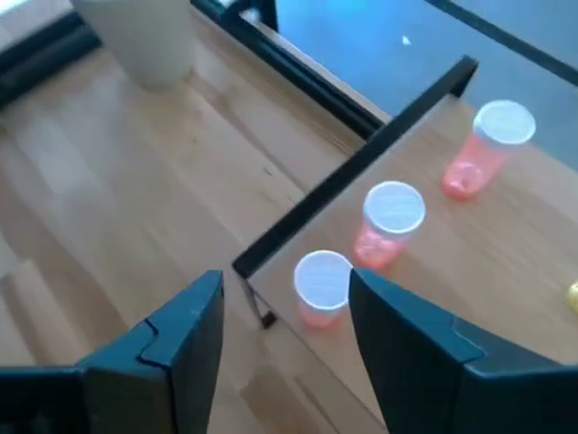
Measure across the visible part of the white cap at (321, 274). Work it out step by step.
True size ≈ 2.5 cm
Edges: (317, 309), (325, 251)
Size in pixels = √((325 - 317)² + (309 - 251)²) = 59 px
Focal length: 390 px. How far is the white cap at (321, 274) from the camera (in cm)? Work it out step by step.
Depth = focal length · true size / size in pixels = 390 · 2.5 / 59 = 16.5 cm
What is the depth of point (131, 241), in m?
0.413
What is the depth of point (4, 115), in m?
0.504
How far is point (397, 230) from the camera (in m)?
0.172
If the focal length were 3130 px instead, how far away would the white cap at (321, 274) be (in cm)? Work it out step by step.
Depth = focal length · true size / size in pixels = 3130 · 2.5 / 59 = 132.6 cm
